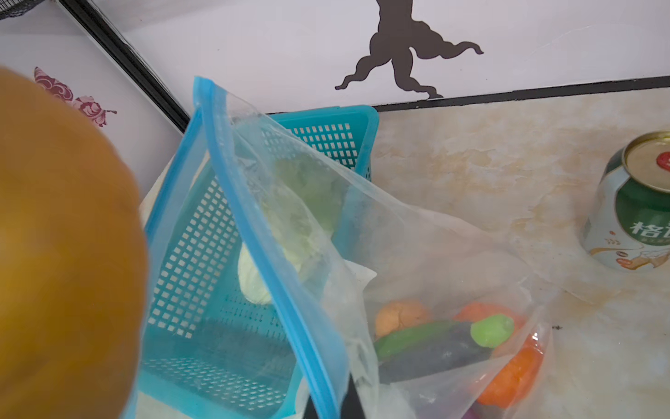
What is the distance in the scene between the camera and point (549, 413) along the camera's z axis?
0.850ft

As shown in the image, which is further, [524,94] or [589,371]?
[524,94]

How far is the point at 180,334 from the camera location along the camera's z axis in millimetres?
413

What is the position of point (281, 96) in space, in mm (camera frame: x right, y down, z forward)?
(-112, -223, 652)

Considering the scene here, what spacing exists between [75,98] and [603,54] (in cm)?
90.1

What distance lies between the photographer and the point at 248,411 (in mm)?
258

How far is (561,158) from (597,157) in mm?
34

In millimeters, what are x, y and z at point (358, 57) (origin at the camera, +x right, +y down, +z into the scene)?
(40, -244, 535)

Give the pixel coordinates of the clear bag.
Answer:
(429, 254)

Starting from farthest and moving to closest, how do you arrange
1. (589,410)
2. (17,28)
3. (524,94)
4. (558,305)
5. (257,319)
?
(17,28)
(524,94)
(257,319)
(558,305)
(589,410)

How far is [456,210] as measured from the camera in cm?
39.0

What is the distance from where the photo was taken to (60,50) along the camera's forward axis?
23.42 inches

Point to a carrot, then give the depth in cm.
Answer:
(512, 374), 25.6 cm

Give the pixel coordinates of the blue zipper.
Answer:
[247, 215]

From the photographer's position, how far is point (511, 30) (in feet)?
1.407

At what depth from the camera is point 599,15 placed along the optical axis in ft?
1.266

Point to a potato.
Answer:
(401, 317)

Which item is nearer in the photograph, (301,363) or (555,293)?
(301,363)

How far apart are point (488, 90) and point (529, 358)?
38.3 cm

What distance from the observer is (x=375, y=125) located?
37.5cm

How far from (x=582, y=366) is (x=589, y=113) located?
0.290m
